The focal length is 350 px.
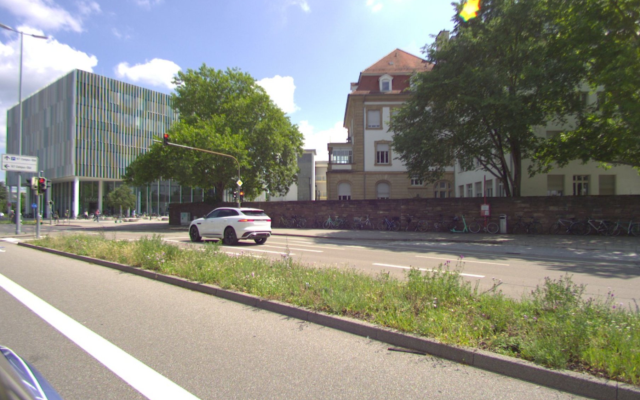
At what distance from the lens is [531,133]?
21187 millimetres

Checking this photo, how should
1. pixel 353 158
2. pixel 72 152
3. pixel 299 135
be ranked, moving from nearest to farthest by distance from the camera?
pixel 299 135, pixel 353 158, pixel 72 152

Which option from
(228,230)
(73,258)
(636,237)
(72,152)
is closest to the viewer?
(73,258)

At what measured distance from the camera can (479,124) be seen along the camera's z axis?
22.6 meters

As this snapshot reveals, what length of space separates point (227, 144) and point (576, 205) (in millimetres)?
23988

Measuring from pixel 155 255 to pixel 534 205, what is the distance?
2130cm

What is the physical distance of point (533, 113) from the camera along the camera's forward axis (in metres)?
18.4

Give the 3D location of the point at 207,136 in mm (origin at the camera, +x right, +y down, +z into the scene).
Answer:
(-9344, -5099, 29134)

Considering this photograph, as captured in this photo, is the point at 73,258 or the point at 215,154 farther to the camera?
the point at 215,154

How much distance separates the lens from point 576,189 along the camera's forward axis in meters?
28.9

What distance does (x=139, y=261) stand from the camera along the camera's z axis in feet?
26.9

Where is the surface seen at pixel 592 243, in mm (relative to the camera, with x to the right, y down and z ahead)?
(12496, 1927, 16473)

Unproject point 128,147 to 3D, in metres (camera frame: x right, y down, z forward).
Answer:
(-40.67, -10.79, 74.24)

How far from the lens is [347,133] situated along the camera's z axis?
5689cm

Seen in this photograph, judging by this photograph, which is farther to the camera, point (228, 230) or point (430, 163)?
point (430, 163)

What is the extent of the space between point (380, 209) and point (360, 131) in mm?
19087

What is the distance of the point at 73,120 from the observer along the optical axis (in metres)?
66.1

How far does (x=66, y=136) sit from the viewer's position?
222ft

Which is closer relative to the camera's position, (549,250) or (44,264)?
(44,264)

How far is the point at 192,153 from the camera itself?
29519 mm

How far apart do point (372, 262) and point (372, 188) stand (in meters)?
32.3

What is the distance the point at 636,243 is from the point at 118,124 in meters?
81.2

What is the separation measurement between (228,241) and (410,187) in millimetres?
31157
